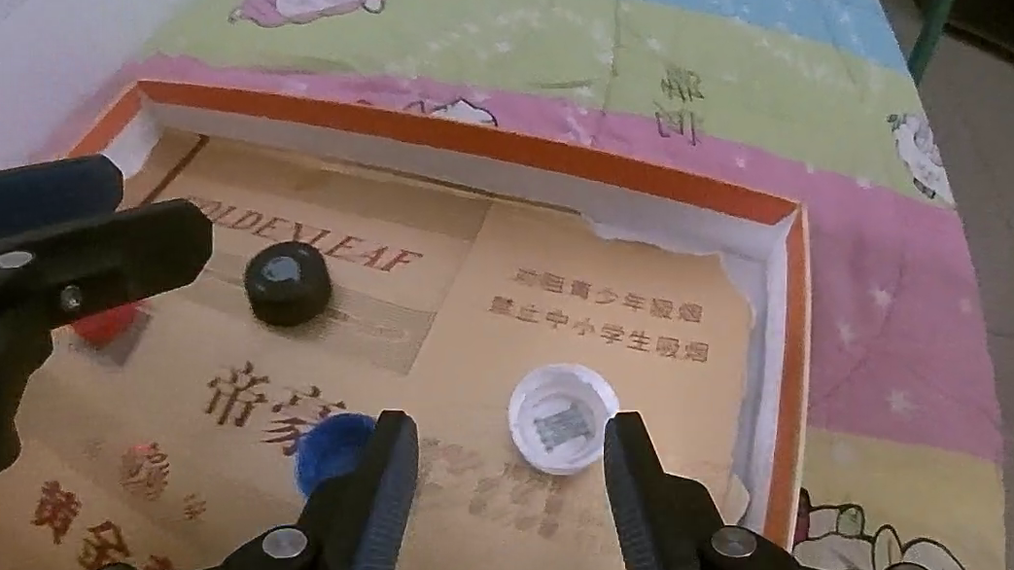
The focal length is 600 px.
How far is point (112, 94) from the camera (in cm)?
29.7
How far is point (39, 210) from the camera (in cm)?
11.6
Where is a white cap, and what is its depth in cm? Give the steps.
Pixel: (561, 407)
Endpoints: (541, 469), (577, 364)
Apparent size = √((577 − 541)² + (469 − 364)²) = 111 px
Physical size ≈ 3.1 cm
Distance from the camera = focal length × physical size / apparent size = 600 × 3.1 / 111 = 16.8 cm
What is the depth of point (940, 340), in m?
0.192
